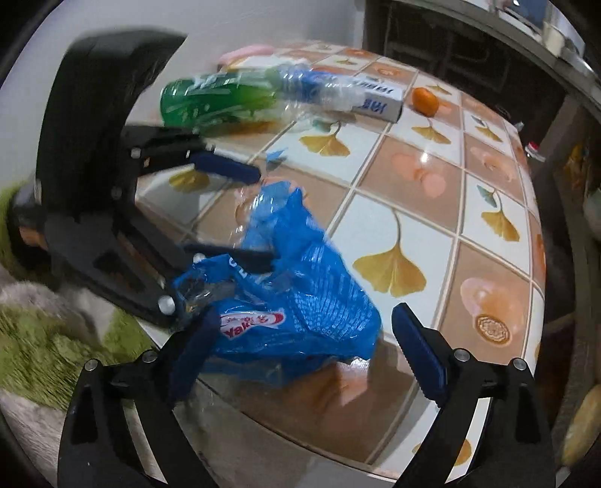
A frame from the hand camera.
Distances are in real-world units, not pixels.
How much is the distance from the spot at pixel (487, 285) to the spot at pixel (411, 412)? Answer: 10.2 cm
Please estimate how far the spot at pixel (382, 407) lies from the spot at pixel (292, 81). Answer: 28.8 cm
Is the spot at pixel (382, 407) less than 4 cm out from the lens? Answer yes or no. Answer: No
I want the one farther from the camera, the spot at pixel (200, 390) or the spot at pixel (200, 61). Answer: The spot at pixel (200, 61)
